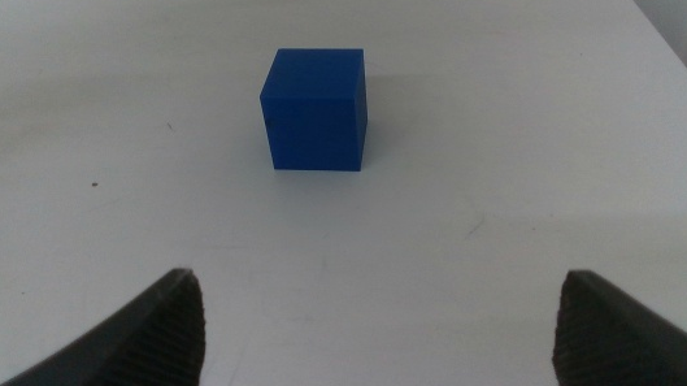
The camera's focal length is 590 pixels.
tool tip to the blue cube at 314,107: 0.20m
